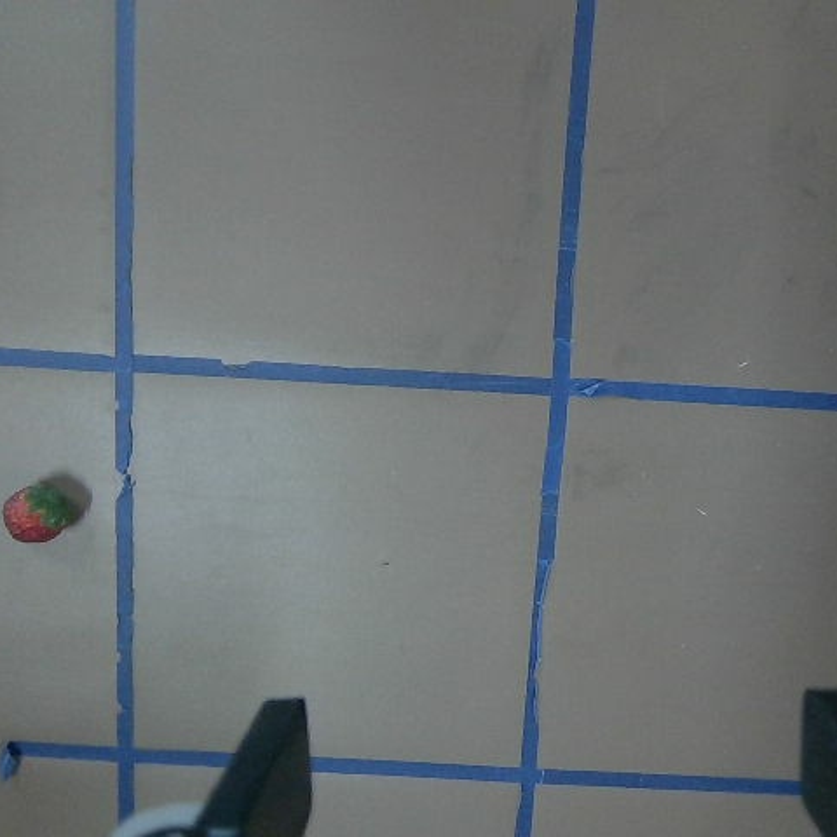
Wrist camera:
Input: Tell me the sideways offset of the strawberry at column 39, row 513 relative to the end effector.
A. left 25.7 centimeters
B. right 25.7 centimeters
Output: A
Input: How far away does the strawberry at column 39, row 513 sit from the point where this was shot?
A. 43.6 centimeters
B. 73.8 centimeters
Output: A
